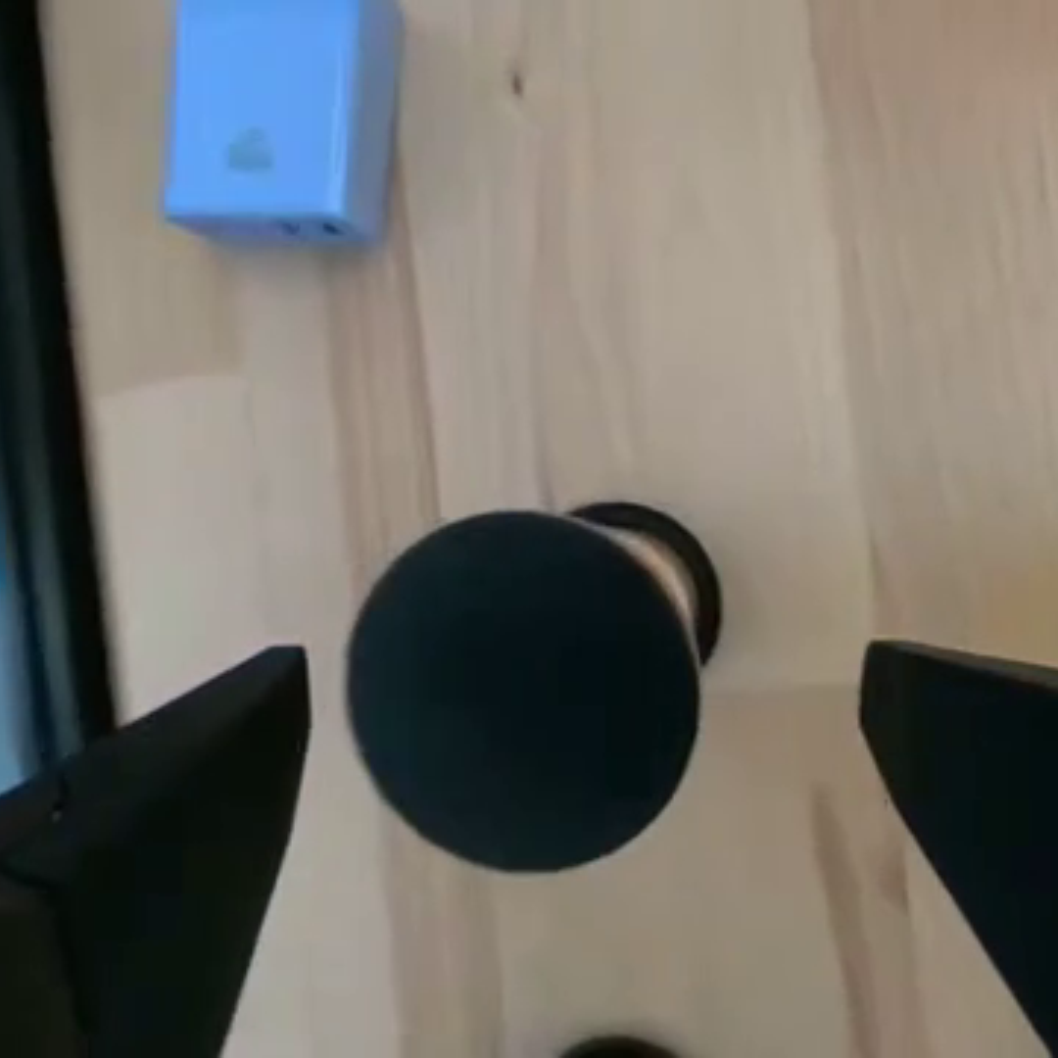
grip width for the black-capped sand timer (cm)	4.0
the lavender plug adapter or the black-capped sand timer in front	black-capped sand timer
